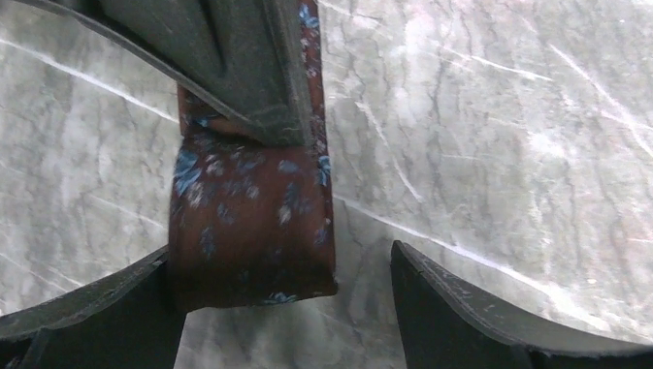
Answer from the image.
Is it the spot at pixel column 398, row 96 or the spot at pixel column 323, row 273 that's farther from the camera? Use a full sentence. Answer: For the spot at pixel column 398, row 96 versus the spot at pixel column 323, row 273, the deeper object is the spot at pixel column 398, row 96.
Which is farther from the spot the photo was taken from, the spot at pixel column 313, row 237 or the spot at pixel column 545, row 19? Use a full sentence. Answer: Between the spot at pixel column 313, row 237 and the spot at pixel column 545, row 19, the more distant from the lens is the spot at pixel column 545, row 19.
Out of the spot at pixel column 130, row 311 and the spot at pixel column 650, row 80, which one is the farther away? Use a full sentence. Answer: Of the spot at pixel column 130, row 311 and the spot at pixel column 650, row 80, the more remote from the camera is the spot at pixel column 650, row 80.
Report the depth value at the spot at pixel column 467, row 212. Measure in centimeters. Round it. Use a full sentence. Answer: The photo places the spot at pixel column 467, row 212 at a depth of 16 cm.
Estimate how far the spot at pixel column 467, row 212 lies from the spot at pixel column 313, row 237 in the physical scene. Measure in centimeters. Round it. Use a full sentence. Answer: The distance of the spot at pixel column 313, row 237 from the spot at pixel column 467, row 212 is about 7 cm.
